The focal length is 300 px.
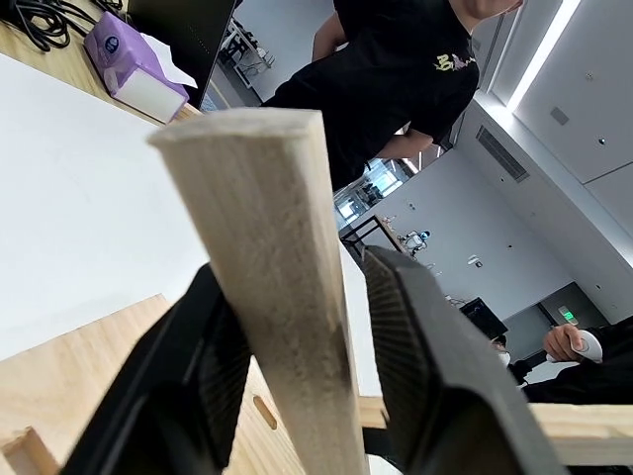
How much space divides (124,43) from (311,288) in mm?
537

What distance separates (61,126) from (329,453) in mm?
386

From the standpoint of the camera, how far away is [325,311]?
0.06 m

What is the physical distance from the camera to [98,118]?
36.4 cm

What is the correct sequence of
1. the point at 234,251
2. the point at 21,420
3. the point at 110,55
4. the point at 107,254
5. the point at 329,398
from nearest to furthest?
the point at 234,251, the point at 329,398, the point at 21,420, the point at 107,254, the point at 110,55

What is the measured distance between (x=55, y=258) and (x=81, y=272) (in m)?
0.02

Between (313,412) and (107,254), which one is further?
(107,254)

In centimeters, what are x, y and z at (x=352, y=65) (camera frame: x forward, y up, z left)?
(94.1, 56.5, -11.6)

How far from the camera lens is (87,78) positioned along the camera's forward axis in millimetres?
413

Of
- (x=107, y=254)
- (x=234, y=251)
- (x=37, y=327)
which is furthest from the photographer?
(x=107, y=254)

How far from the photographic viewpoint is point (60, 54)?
1.287 feet

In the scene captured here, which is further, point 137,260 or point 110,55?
point 110,55

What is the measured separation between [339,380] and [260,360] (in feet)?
0.07

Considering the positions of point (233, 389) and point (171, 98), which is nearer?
point (233, 389)

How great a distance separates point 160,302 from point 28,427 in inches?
4.47

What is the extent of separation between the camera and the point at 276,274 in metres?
0.06

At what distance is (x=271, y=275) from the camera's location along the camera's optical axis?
0.06 meters

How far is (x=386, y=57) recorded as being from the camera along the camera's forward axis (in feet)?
3.05

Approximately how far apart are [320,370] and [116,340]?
0.570 ft

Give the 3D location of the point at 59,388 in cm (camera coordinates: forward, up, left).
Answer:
(15.0, -7.1, 12.8)

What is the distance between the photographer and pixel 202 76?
1.919ft

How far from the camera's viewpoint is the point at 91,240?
0.25m

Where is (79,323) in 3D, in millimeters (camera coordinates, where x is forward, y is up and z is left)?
(202, -52, 158)
